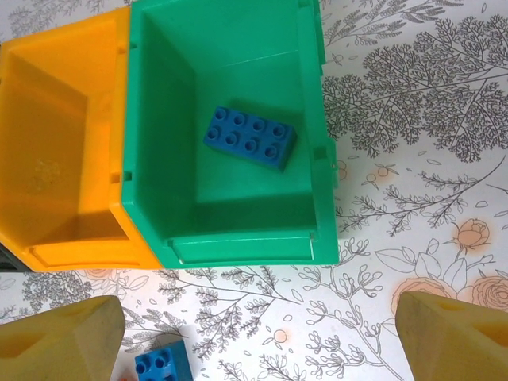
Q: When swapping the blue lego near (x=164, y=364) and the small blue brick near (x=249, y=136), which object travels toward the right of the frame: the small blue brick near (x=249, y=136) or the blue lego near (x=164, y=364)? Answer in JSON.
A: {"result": "the blue lego"}
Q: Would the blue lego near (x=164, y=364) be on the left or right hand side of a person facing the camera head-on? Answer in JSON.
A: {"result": "right"}
